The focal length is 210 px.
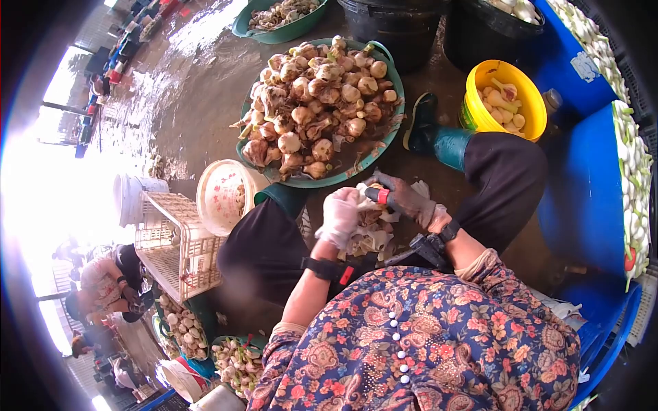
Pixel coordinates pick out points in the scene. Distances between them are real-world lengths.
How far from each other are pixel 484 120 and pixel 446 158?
0.16 meters

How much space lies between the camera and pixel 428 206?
344 mm

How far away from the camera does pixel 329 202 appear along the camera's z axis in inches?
15.85

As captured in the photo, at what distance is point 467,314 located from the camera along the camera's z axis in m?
0.15

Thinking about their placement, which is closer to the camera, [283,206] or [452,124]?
[283,206]

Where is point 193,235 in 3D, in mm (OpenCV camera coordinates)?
(-558, 90, 638)

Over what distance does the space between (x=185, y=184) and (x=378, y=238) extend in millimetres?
1074

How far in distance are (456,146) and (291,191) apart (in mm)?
484

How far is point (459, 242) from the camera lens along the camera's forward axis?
325 mm

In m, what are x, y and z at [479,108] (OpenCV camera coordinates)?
(0.353, -0.268, 0.421)

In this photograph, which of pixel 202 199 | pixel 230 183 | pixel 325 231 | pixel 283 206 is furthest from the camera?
pixel 230 183

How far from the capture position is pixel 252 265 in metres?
0.41

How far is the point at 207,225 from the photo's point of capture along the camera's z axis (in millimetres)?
610

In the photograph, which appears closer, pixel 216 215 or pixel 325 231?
pixel 325 231

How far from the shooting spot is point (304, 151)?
0.60m

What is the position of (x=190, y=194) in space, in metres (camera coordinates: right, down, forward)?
(-0.854, -0.095, 0.949)

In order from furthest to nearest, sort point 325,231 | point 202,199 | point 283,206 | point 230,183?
point 230,183, point 202,199, point 283,206, point 325,231

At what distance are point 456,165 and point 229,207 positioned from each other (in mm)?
815

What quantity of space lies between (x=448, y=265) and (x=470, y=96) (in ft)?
1.45

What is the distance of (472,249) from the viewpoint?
12.37 inches

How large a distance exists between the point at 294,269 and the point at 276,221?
13.8cm

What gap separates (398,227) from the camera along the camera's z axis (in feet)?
2.28

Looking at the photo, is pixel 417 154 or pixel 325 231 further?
pixel 417 154
